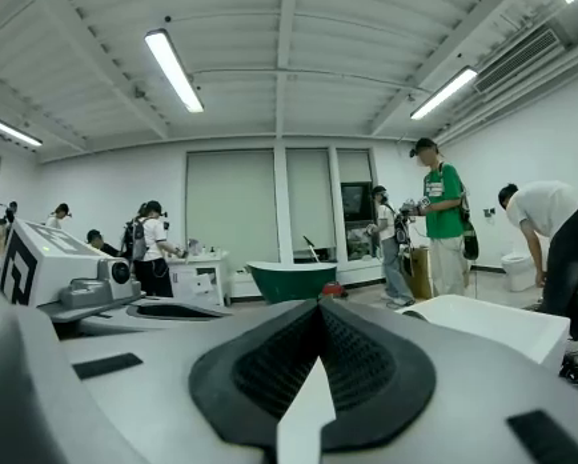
* **point column 322, row 234 distance from viewpoint (m):** 3.64
* **point column 168, row 131 distance from viewpoint (m):** 3.01
* **point column 231, row 128 distance from viewpoint (m):** 3.12
* **point column 344, row 276 distance from viewpoint (m):** 3.48
